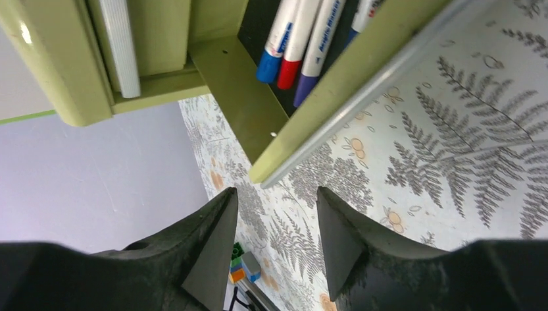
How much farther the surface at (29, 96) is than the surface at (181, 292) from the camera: 14.1 inches.
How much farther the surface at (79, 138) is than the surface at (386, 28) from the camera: 22.6 inches.
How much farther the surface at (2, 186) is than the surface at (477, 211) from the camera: 17.9 inches.
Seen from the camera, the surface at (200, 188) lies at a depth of 31.8 inches.
